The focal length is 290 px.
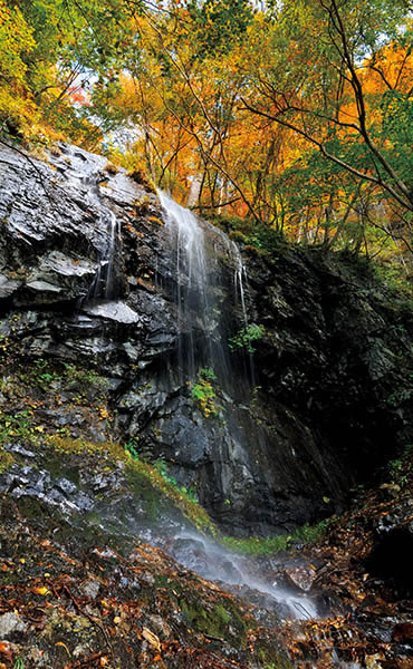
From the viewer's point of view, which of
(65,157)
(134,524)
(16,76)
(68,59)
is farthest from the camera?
(68,59)

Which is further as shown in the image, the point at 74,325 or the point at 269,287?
the point at 269,287

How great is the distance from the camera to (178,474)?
5.77 metres

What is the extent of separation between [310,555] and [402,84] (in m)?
13.0

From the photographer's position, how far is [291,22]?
799cm

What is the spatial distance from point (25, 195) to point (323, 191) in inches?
261

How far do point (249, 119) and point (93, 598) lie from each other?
13.8m

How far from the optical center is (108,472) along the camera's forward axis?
4.03m

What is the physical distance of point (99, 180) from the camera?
7.07 m

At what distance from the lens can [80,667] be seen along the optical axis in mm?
1535

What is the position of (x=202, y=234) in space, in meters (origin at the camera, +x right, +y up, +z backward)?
(-0.11, 2.89, -8.45)

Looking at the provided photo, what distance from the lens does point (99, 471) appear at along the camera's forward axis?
156 inches

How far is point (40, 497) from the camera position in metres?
2.99

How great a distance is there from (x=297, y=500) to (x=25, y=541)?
6.25 meters

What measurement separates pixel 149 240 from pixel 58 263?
240cm

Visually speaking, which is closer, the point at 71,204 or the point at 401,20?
the point at 71,204

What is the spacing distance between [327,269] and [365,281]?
5.27 feet

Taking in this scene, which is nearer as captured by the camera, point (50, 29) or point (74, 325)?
point (74, 325)

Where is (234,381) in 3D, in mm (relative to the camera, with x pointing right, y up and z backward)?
(778, -1297, -7988)

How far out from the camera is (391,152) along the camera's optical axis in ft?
20.0

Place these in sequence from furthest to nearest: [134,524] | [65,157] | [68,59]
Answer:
[68,59], [65,157], [134,524]

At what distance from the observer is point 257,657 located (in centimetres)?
246

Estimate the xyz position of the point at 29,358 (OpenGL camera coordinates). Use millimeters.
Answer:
(-2892, -392, -4777)
